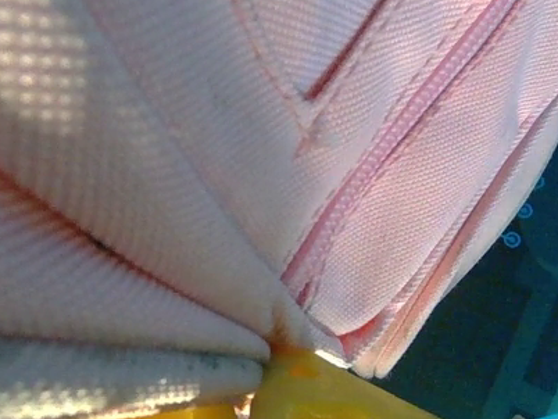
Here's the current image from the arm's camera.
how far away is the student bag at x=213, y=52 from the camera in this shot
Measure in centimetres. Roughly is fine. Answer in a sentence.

The camera is separated from the student bag at x=213, y=52 by 7 centimetres.

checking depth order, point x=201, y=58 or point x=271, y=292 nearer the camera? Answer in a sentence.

Comparing point x=201, y=58 and point x=271, y=292, the smaller distance from the camera belongs to point x=201, y=58.

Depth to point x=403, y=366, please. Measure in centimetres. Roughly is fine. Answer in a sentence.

The scene depth at point x=403, y=366 is 68 centimetres.

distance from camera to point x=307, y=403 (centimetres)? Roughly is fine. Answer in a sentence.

The distance from the camera to point x=307, y=403 is 7 centimetres.

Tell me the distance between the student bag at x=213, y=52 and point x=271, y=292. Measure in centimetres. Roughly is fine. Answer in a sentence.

The real-world distance between the student bag at x=213, y=52 and point x=271, y=292 is approximately 4 centimetres.

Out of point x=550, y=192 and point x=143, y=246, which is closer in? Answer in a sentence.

Looking at point x=550, y=192 and point x=143, y=246, what sits nearer the lens is point x=143, y=246.

